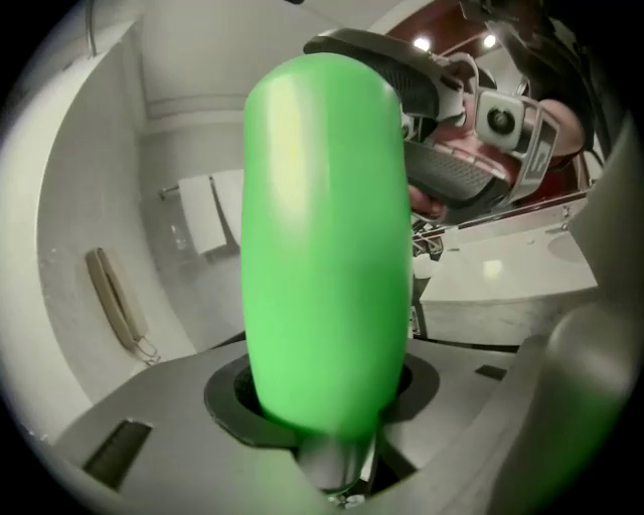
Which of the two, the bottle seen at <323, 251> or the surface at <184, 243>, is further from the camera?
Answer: the surface at <184, 243>
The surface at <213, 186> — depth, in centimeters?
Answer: roughly 59 cm
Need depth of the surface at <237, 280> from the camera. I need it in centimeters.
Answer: roughly 67 cm
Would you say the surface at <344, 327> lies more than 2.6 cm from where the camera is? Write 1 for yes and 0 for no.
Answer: 1
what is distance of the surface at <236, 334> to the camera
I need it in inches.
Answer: roughly 24 in
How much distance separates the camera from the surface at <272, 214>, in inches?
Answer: roughly 2 in
